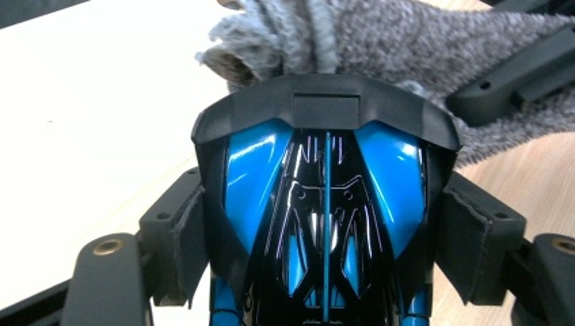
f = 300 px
The distance between the lens and the glossy blue-and-black toy car located at <326, 224> is eight centimetres.
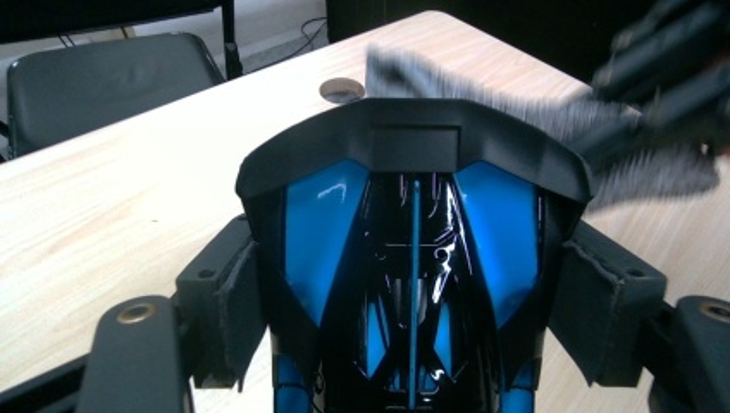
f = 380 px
The distance between the lens and the small round disc located at <341, 88> is forty-one centimetres.
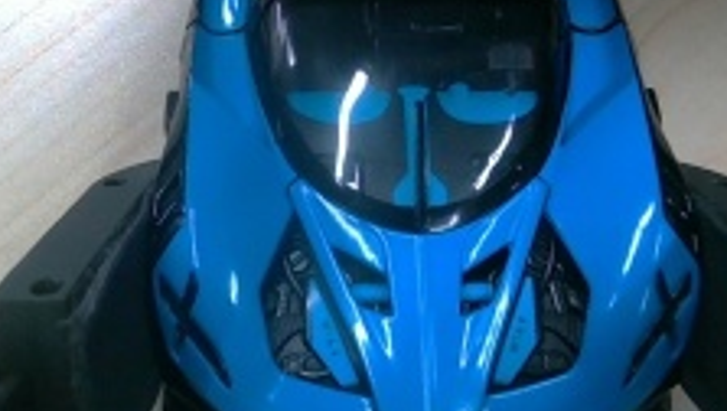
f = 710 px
The distance between the lens and point <314, 269> is eight centimetres.
